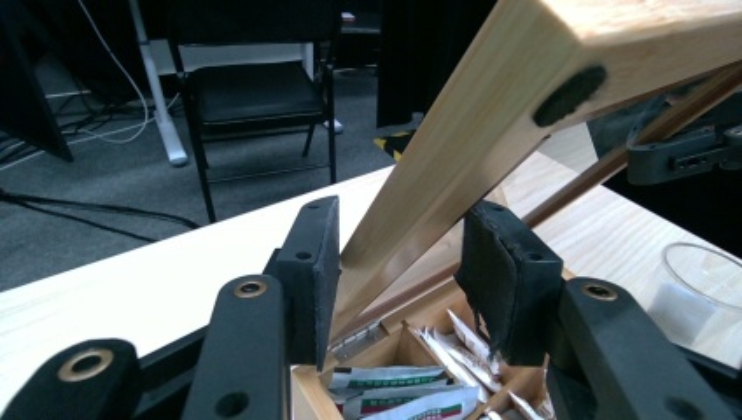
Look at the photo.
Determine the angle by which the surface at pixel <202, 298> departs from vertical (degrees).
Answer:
Approx. 90°.
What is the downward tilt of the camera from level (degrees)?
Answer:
Approx. 37°.
